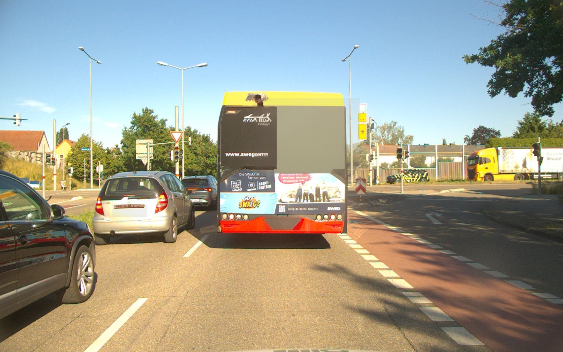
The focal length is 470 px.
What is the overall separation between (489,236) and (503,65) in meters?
4.28

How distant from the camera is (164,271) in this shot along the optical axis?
745 centimetres

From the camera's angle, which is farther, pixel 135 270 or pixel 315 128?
pixel 315 128

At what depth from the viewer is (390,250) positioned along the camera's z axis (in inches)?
378

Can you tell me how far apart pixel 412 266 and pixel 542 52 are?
26.7ft

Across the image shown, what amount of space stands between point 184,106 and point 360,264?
2673 cm

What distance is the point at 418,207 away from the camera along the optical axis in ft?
71.3

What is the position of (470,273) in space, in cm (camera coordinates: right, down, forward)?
(292, 151, 748)

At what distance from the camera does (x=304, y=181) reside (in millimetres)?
9088

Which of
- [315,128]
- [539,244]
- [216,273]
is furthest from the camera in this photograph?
[539,244]

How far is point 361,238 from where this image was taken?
11.3 meters

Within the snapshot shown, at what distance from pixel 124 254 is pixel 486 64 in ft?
38.8

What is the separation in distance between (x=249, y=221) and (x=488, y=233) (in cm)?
705

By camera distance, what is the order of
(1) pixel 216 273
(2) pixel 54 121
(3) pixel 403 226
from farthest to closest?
(2) pixel 54 121
(3) pixel 403 226
(1) pixel 216 273

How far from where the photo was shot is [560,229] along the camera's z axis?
12.2 metres

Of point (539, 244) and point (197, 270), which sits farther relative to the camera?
point (539, 244)

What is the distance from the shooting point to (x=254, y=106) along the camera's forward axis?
904 cm

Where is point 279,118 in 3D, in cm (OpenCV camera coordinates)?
(-12, -99, 903)

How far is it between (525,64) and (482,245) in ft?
16.8

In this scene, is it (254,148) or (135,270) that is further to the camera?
(254,148)

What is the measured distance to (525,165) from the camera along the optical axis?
5555 centimetres

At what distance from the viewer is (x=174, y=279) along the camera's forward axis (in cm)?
700

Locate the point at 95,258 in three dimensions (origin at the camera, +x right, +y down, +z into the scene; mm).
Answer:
(-2481, 1054, 6152)
